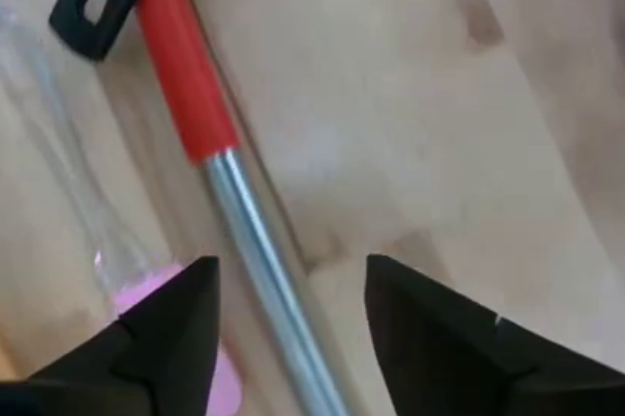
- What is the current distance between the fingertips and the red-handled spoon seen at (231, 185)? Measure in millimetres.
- The red-handled spoon seen at (231, 185) is 68 mm away.
